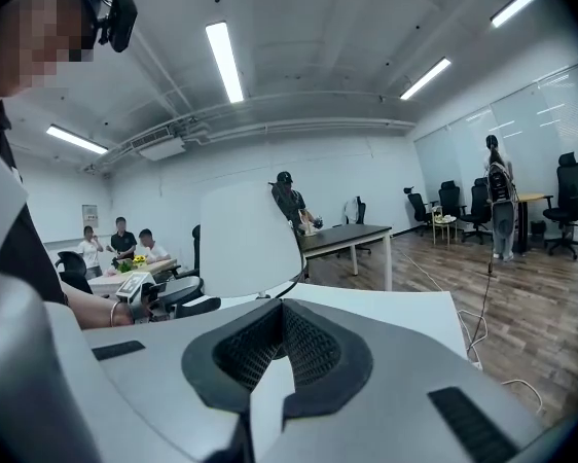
is the spot at <424, 202> more distant from the lens than the shade located at <245, 238>
yep
Could you figure out which of the spot at <220, 94> and the spot at <272, 210> is farther away?
the spot at <220, 94>
what depth is the spot at <168, 293> at
0.7 feet
Could you tell me how far apart the shade located at <245, 238> and the spot at <220, 94> really are?
11.3 feet
Which sits closer to the camera, the spot at <150, 158> or the spot at <159, 128>, in this frame?
the spot at <159, 128>
Say the depth of the spot at <306, 198>.
10.6 feet
For the log: distance between the spot at <272, 210> and the spot at <150, 158>?
13.5 feet
